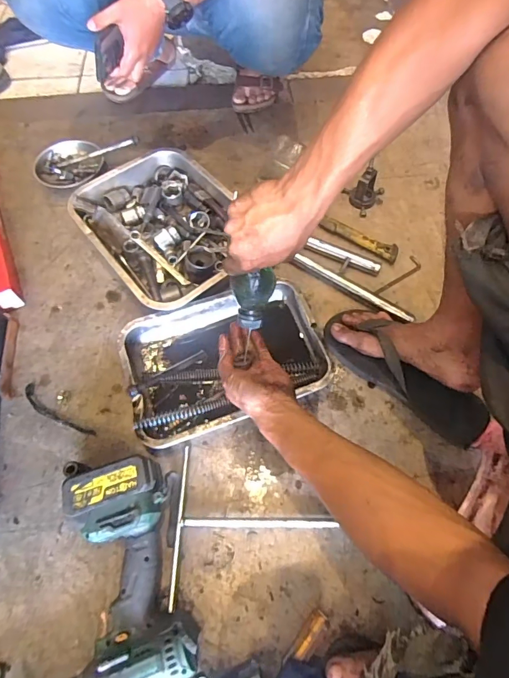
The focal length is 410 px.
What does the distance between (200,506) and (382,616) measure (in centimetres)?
26.8

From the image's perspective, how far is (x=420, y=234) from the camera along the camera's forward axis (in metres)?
0.801

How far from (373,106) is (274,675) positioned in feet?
2.004

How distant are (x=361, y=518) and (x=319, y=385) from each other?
28.9 centimetres

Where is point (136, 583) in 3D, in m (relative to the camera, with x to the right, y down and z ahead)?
(-0.137, 0.283, 0.526)

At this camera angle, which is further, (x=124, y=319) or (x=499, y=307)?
(x=124, y=319)

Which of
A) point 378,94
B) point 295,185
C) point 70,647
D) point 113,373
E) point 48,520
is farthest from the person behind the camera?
point 113,373

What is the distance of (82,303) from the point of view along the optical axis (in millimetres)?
767

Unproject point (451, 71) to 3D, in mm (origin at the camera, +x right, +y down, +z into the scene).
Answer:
(135, -185, 257)

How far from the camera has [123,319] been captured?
74.0 centimetres

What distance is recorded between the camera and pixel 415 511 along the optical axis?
335mm

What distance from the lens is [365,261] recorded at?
748mm

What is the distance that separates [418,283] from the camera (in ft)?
2.450

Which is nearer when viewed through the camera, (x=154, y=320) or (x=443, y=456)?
(x=443, y=456)

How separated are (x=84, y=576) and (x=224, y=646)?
19.8 cm

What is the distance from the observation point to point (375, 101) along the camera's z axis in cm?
28.5

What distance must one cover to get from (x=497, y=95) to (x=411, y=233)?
0.585 metres

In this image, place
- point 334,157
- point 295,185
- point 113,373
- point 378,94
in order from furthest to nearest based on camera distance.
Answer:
1. point 113,373
2. point 295,185
3. point 334,157
4. point 378,94

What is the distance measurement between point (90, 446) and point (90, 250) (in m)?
0.385

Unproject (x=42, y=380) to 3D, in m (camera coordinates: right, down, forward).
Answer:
(-0.345, 0.062, 0.703)

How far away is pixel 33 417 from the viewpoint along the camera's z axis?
675mm

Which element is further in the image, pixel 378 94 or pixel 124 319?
pixel 124 319

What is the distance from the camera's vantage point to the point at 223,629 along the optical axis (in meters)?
0.546
